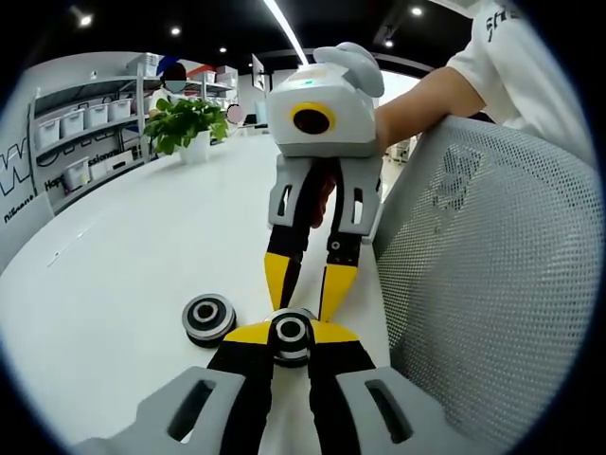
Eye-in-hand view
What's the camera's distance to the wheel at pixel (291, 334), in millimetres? 115
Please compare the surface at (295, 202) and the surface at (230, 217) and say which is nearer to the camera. surface at (295, 202)
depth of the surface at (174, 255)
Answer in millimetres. 211
